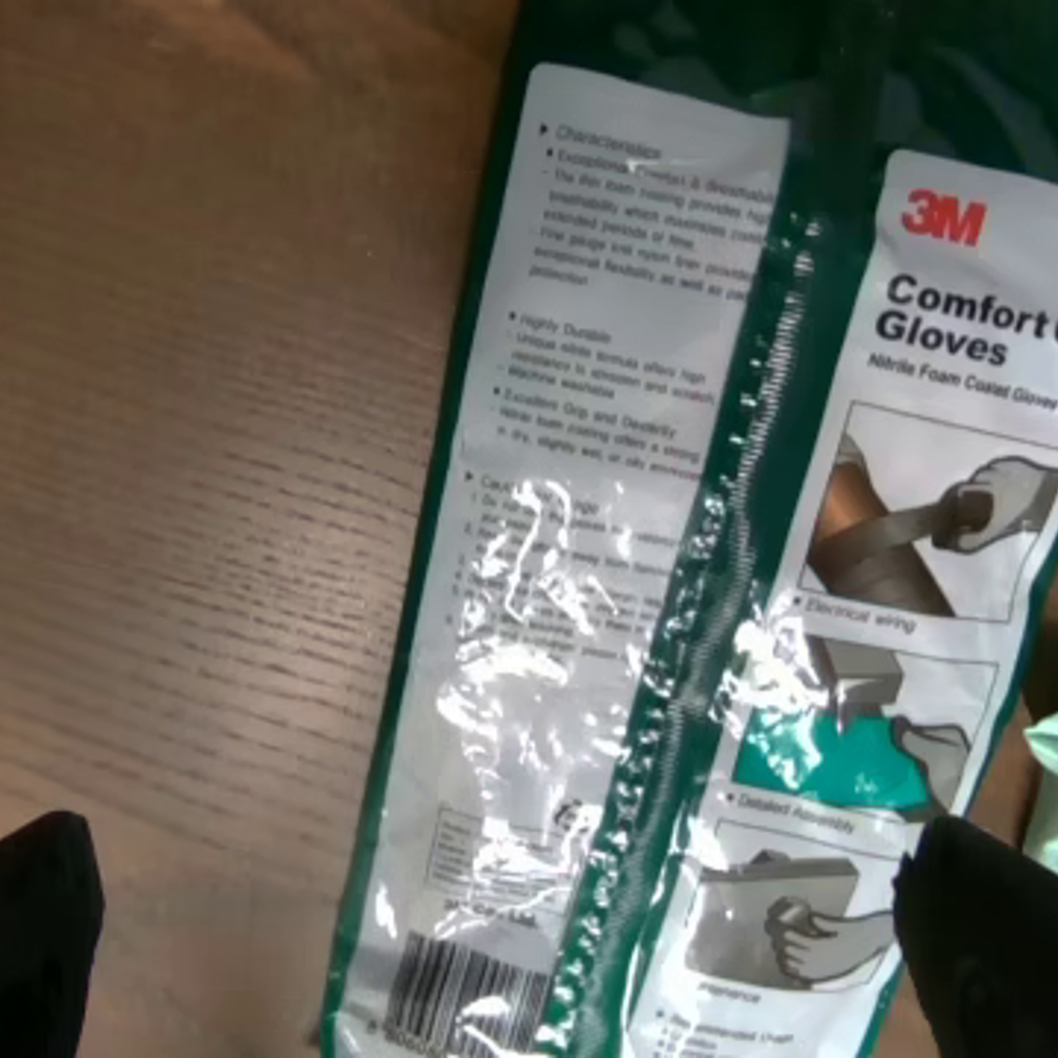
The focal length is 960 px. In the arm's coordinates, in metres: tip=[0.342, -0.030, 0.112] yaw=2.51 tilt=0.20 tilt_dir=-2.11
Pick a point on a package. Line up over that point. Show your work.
Package: at (847, 207)
Where the gripper would land: (498, 561)
Error right in the image ~ 0.064 m
Error up in the image ~ 0.072 m
Image right, in the arm's axes = (cos(yaw), sin(yaw)) = (cos(2.51), sin(2.51)) = (-0.807, 0.590)
Image up, in the arm's axes = (-sin(yaw), cos(yaw)) = (-0.590, -0.807)
Move = error right * image right + error up * image up = 0.064 * (-0.807, 0.590) + 0.072 * (-0.590, -0.807) = (-0.094, -0.020) m
Goal = tip + move = (0.342, -0.030) + (-0.094, -0.020) = (0.248, -0.050) m
Distance to move = sqrt((-0.094)**2 + (-0.020)**2) = 0.096 m
Already lined up (within 0.02 m)? 0.096 >= 0.02, so no
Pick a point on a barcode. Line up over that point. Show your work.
Barcode: at (468, 1000)
Where the gripper would land: (498, 561)
Error right in the image ~ -0.006 m
Error up in the image ~ -0.110 m
Image right, in the arm's axes = (cos(yaw), sin(yaw)) = (cos(2.51), sin(2.51)) = (-0.807, 0.590)
Image up, in the arm's axes = (-sin(yaw), cos(yaw)) = (-0.590, -0.807)
Move = error right * image right + error up * image up = -0.006 * (-0.807, 0.590) + (-0.110) * (-0.590, -0.807) = (0.070, 0.085) m
Goal = tip + move = (0.342, -0.030) + (0.070, 0.085) = (0.412, 0.055) m
Distance to move = sqrt(0.070**2 + 0.085**2) = 0.110 m
Already lined up (within 0.02 m)? 0.110 >= 0.02, so no
